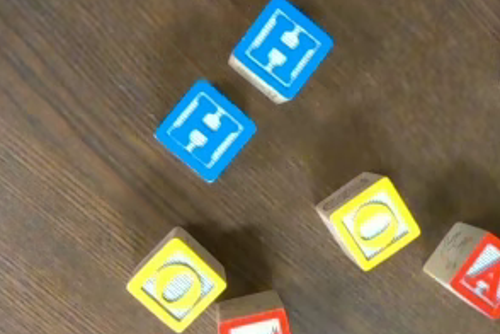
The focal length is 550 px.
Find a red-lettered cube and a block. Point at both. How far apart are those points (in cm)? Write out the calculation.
Red-lettered cube: at (255, 329), depth ≈ 23.7 cm
Block: at (179, 280), depth ≈ 23.0 cm
Difference across the image ≈ 3.8 cm
Depth difference = 23.7 - 23.0 = 0.7 cm
Distance = √(difference across the image² + depth difference²) = √(3.8² + 0.7²) = 3.9 cm
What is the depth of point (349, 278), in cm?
27.0
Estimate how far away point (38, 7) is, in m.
0.235
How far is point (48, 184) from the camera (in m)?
0.247
